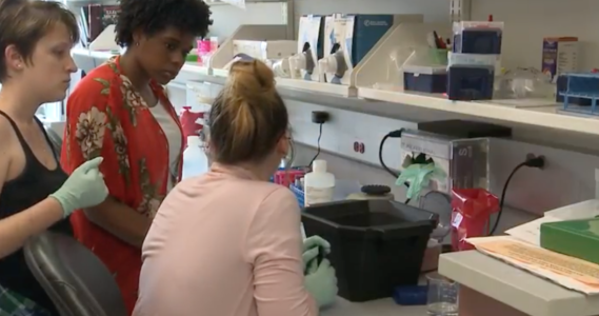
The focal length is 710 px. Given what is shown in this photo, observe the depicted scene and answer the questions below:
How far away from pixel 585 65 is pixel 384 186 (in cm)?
62

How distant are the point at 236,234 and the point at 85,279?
1.02 feet

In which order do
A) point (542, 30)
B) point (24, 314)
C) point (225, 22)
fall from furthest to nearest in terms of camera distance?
point (225, 22) → point (542, 30) → point (24, 314)

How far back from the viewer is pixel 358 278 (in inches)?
60.7

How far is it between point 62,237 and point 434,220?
0.81 meters

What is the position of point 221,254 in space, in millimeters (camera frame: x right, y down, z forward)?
(-127, 157, 1152)

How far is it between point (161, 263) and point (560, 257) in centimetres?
65

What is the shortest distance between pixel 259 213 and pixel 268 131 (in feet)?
0.50

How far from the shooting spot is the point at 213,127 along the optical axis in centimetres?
123

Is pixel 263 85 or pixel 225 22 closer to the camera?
pixel 263 85

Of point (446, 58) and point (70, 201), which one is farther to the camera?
point (446, 58)

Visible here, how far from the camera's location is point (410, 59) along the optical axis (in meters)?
1.78

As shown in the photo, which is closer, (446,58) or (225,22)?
(446,58)

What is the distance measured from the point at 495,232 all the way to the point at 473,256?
70 centimetres

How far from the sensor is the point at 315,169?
2153 mm

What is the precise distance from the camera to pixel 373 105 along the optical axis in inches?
90.8

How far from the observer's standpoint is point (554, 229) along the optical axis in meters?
1.11

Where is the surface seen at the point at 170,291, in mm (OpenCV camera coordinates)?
(-220, 227, 1202)

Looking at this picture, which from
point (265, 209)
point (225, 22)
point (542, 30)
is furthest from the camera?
point (225, 22)

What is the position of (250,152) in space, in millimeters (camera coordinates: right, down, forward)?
(-85, -10, 1208)

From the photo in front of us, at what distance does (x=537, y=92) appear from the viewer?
1.54m

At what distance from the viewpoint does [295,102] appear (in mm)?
2684

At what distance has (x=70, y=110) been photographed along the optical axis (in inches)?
61.7
